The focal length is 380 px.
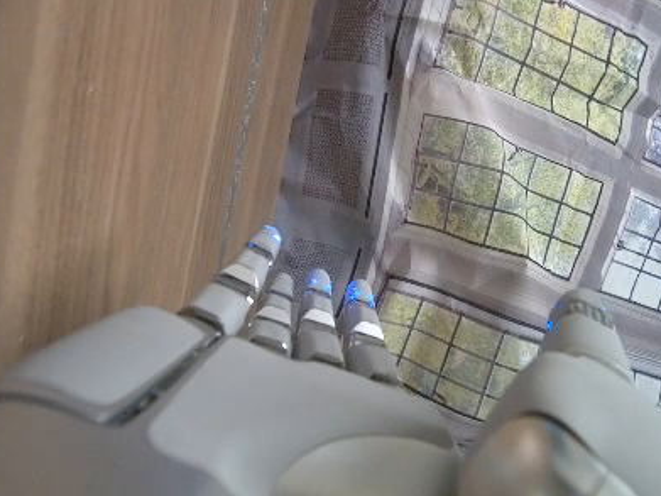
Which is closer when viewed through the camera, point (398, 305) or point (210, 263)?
point (210, 263)

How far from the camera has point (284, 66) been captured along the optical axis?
52.9 centimetres

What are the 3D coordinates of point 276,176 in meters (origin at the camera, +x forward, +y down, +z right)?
(0.617, -0.103, -0.083)

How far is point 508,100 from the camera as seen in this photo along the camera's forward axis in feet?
1.912

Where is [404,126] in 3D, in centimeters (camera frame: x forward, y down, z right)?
(60.9, -17.9, 12.2)

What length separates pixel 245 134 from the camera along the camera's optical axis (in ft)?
1.371

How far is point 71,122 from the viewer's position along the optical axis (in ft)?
0.565

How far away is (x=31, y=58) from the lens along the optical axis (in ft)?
0.486

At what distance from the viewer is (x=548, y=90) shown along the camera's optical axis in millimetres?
591

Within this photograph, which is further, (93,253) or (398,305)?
(398,305)

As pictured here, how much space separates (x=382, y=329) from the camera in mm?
643

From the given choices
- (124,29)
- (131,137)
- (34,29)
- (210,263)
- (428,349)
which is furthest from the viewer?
(428,349)

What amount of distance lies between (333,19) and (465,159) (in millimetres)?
298

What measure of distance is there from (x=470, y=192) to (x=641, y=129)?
339 mm

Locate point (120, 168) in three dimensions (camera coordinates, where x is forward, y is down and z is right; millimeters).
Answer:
(212, -38, -109)

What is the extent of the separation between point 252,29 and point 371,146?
0.290 meters

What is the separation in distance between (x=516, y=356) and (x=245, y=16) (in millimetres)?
553

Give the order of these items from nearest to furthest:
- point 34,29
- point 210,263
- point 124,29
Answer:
point 34,29 → point 124,29 → point 210,263

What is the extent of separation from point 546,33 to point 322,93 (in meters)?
0.366

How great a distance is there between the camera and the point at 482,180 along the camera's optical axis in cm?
57.3

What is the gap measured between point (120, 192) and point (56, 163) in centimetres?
4.9

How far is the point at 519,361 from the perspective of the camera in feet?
1.867

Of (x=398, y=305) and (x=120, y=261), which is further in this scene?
(x=398, y=305)
